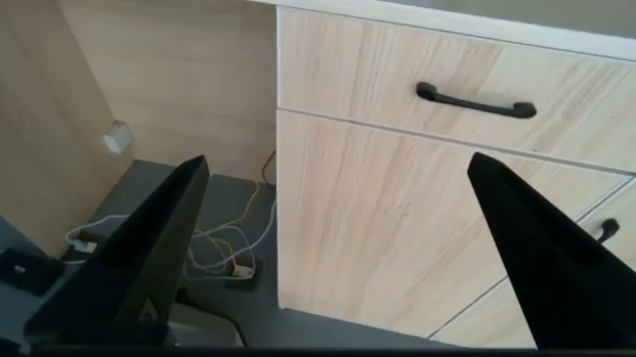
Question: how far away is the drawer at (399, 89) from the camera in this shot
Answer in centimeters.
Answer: 40 centimetres

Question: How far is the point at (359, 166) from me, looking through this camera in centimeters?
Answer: 53 centimetres

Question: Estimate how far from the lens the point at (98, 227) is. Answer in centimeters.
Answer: 117 centimetres

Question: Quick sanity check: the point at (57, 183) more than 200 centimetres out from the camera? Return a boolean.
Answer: false

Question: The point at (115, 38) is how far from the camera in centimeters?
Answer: 98 centimetres

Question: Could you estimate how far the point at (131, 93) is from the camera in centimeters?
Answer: 116 centimetres

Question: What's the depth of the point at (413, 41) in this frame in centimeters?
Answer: 35 centimetres

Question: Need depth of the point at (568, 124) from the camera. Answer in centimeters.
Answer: 41 centimetres

